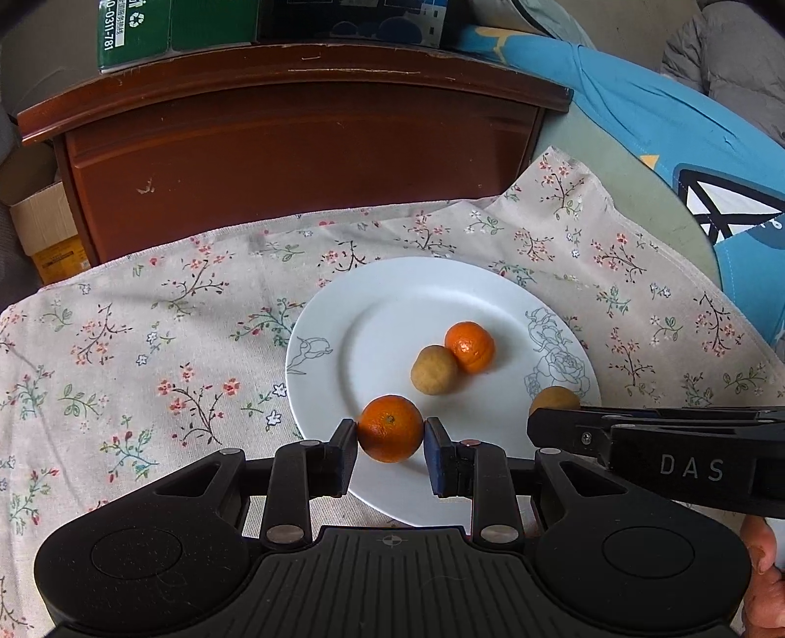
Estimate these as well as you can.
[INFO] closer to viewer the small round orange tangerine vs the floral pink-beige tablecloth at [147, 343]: the small round orange tangerine
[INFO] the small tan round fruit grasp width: 2.7cm
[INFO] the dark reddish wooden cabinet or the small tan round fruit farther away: the dark reddish wooden cabinet
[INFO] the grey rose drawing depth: 23.8cm
